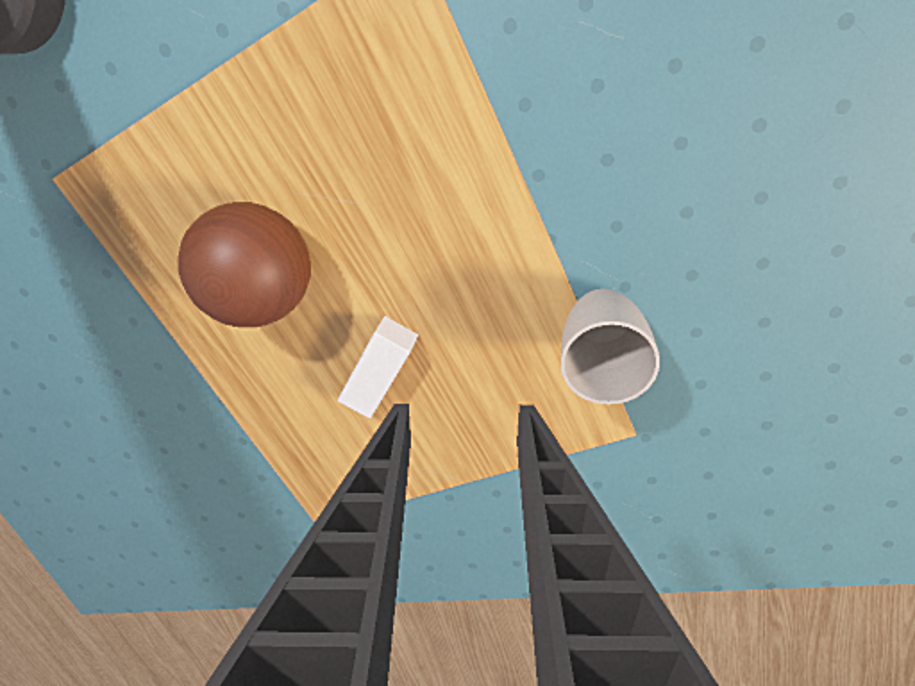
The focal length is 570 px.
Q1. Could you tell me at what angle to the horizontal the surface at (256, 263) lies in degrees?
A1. 43°

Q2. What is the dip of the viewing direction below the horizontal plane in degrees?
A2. 60°

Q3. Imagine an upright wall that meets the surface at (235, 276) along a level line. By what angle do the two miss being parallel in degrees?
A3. 67°

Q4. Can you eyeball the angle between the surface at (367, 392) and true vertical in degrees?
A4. 90°

